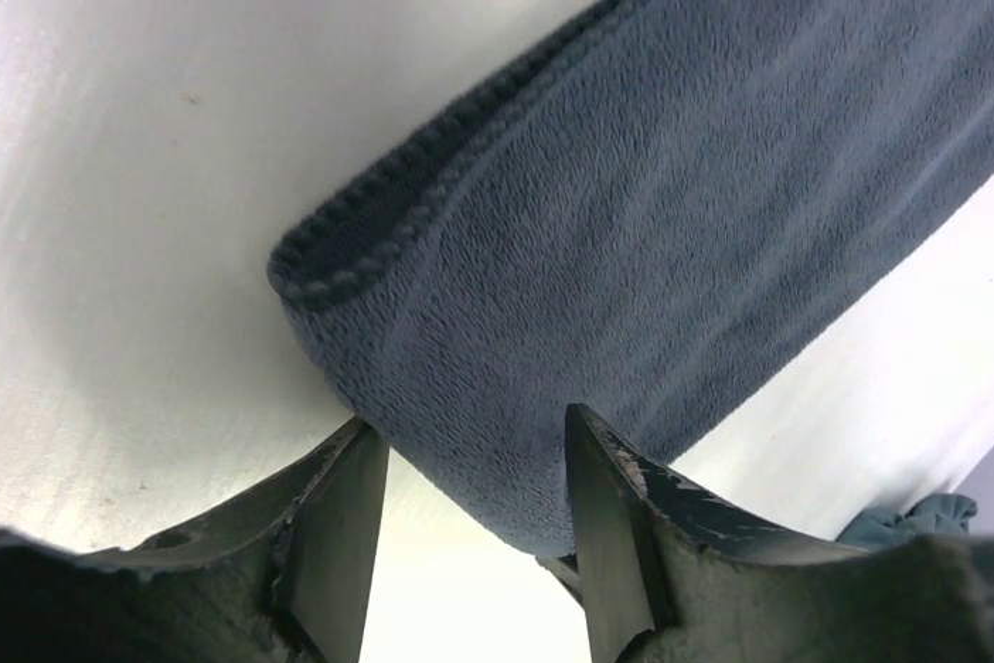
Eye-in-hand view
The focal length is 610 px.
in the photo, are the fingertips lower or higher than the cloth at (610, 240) lower
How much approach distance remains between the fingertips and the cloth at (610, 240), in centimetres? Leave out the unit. 3.7
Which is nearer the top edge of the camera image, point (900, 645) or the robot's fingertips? the robot's fingertips
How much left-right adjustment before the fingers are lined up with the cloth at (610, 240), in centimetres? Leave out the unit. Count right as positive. +3.5
